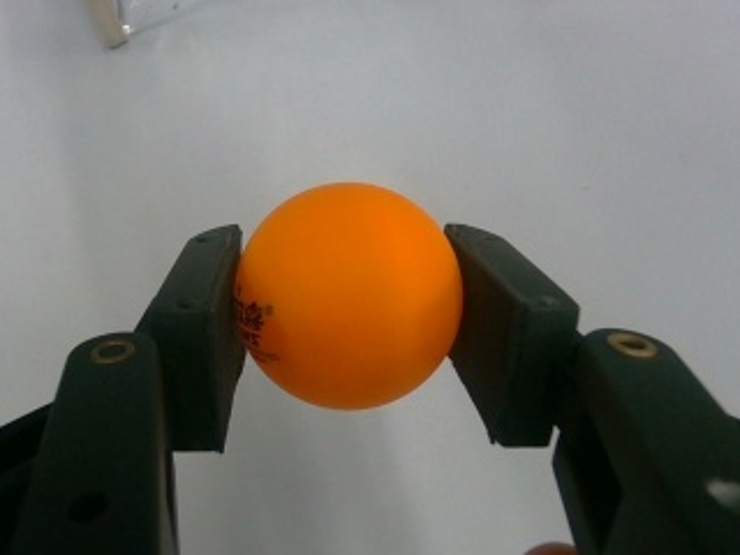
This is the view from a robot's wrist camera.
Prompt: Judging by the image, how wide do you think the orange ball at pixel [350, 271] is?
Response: 0.041 metres.

